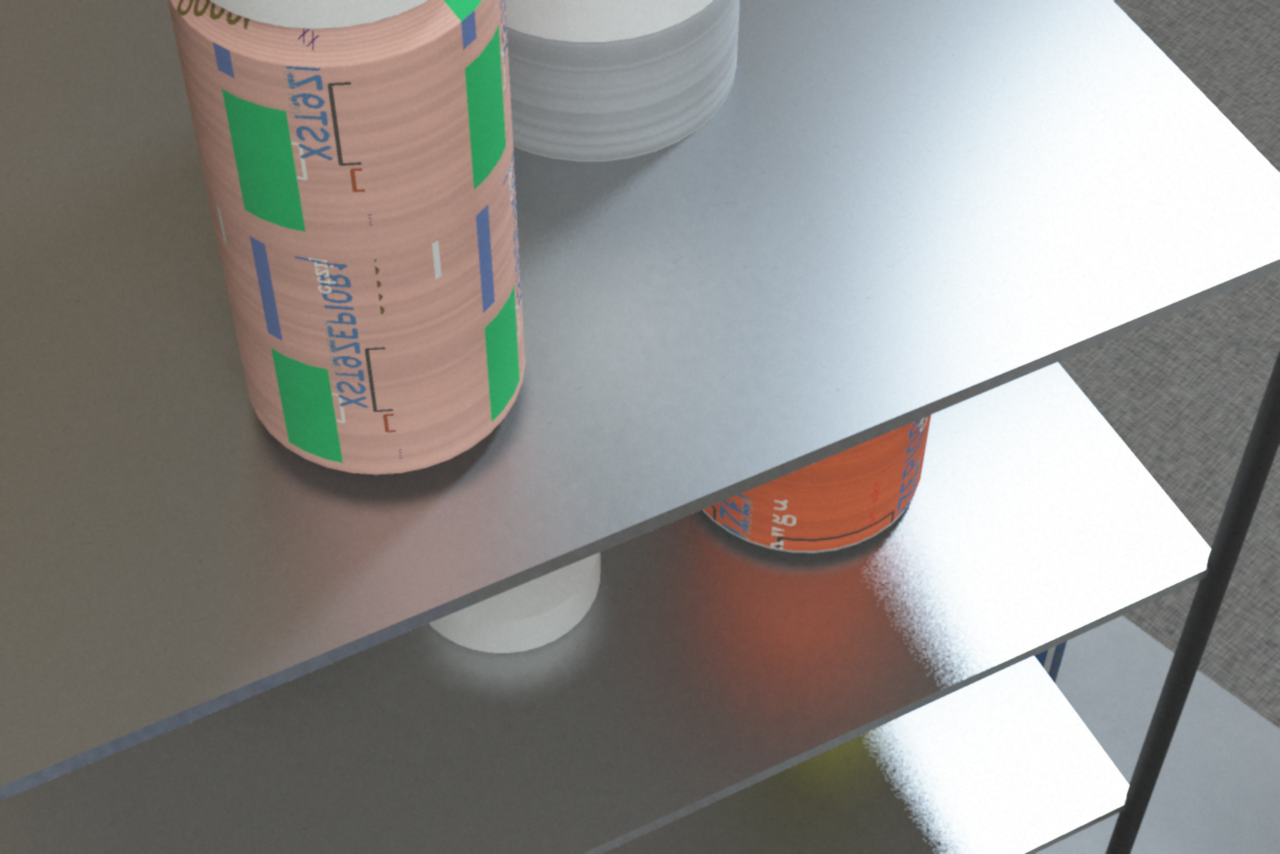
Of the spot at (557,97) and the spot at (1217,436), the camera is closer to the spot at (557,97).
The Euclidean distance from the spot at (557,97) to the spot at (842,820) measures 31.6 centimetres.
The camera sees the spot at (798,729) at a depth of 63.2 centimetres.
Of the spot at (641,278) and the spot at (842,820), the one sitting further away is the spot at (842,820).
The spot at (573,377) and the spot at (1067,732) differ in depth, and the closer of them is the spot at (573,377).
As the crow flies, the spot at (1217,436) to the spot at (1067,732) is 109.1 centimetres.
